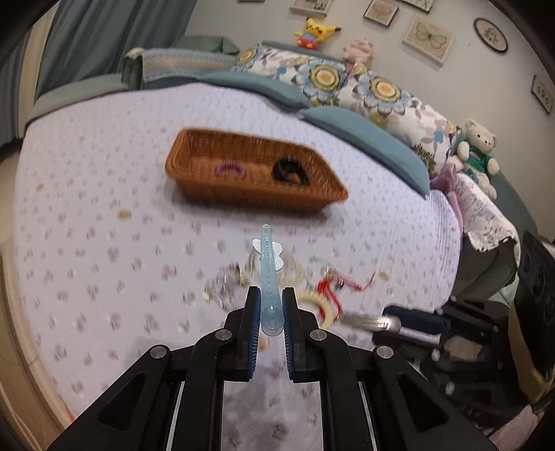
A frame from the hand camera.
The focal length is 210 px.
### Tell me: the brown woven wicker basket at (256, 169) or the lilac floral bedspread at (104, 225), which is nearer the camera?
the lilac floral bedspread

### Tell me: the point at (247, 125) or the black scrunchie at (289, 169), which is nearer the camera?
the black scrunchie at (289, 169)

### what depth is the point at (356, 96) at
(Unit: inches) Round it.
33 in

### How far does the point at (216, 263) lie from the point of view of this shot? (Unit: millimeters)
239 mm

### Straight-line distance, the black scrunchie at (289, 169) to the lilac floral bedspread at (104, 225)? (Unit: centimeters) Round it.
32 cm

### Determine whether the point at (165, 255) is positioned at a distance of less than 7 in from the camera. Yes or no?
no

